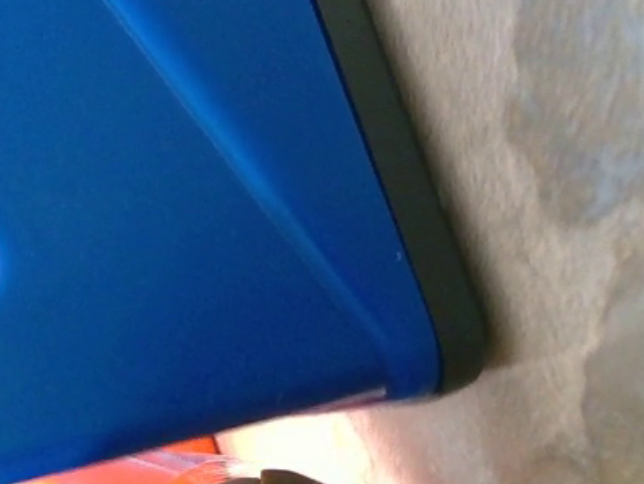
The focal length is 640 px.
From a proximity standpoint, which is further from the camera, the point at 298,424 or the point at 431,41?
the point at 298,424

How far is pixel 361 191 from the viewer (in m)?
0.061

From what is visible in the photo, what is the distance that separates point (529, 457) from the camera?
0.065m

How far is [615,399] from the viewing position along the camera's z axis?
5.3 centimetres

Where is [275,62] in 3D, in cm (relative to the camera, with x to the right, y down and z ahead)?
(-0.5, -1.7, 6.3)

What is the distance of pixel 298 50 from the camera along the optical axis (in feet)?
0.208

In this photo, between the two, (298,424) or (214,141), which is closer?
(214,141)

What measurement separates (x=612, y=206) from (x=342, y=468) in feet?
0.281

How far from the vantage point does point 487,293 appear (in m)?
0.065

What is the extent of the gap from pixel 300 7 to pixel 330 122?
0.012 meters

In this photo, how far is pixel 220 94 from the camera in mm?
60

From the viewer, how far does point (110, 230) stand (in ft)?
0.186

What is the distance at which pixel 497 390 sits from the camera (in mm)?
67

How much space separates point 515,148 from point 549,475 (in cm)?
3.2

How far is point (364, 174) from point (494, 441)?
0.033 m

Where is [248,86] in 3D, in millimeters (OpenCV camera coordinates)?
(-7, -15, 61)

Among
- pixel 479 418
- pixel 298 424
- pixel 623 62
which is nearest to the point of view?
pixel 623 62

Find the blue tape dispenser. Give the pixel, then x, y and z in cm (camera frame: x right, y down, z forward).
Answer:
[152,214], at (-1.6, -0.3, 5.8)
